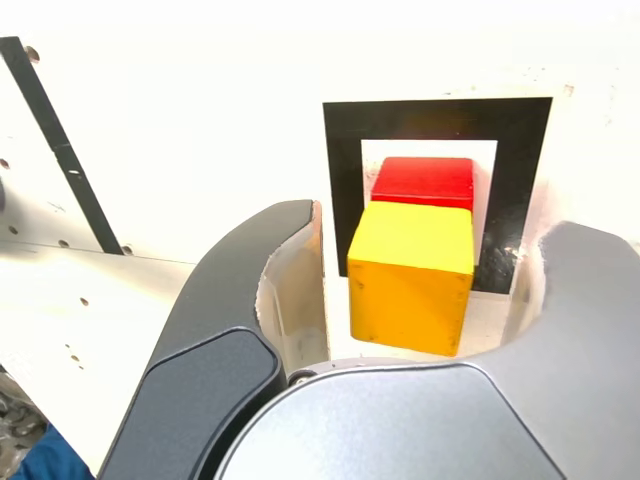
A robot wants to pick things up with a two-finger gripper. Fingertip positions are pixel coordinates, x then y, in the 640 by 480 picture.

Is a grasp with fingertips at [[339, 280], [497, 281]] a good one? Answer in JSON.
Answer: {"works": true}

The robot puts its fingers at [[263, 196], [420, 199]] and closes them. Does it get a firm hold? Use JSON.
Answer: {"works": false, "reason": "finger_hits_object"}

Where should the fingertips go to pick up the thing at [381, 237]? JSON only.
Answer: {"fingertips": [[337, 247], [497, 263]]}

